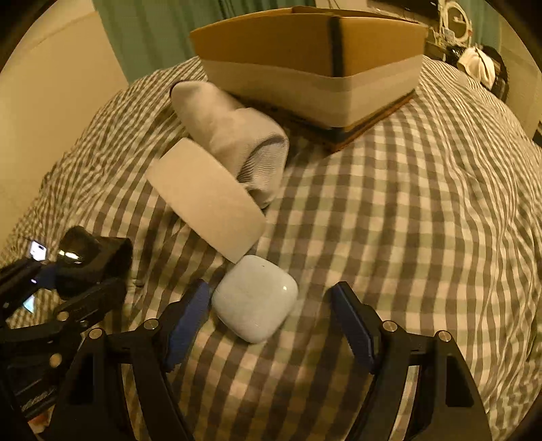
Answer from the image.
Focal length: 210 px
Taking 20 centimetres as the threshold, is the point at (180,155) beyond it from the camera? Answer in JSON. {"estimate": false}
